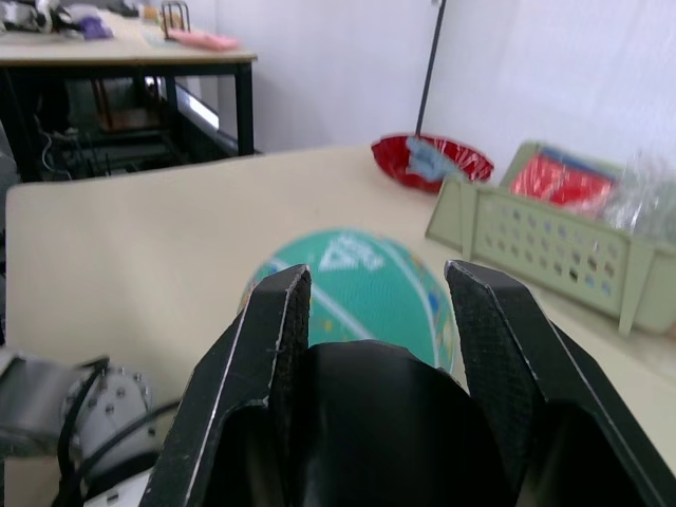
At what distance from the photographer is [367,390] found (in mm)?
69

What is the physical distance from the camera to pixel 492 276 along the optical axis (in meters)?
0.080

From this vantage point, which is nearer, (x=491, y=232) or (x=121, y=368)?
(x=121, y=368)

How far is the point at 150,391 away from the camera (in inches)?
11.46

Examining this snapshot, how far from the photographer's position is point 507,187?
72.6 cm

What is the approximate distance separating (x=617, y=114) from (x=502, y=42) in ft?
0.955

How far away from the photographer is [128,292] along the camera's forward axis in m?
0.476

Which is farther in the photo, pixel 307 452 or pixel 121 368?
pixel 121 368

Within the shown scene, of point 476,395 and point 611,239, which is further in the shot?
point 611,239

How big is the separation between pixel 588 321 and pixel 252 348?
1.760 feet

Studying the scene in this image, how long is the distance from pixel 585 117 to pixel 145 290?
0.802 meters

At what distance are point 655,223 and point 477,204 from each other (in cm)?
20.2

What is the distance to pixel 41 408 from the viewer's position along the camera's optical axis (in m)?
0.266

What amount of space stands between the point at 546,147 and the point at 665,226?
26.3 centimetres

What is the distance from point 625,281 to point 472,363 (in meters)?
0.470

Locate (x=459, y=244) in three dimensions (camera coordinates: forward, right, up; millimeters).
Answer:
(581, 170, 8)

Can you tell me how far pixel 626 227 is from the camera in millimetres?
483

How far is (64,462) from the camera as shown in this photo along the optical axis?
0.827 feet

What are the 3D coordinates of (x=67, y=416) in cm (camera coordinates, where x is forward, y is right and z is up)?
(26.1, -17.6, -10.7)

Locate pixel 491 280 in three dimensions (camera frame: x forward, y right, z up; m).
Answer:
(0.078, 0.029, -0.006)

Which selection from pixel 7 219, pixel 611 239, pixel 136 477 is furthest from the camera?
pixel 7 219

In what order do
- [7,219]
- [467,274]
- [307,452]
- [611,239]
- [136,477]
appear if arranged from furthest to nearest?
1. [7,219]
2. [611,239]
3. [136,477]
4. [467,274]
5. [307,452]

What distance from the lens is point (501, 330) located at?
6.7 centimetres
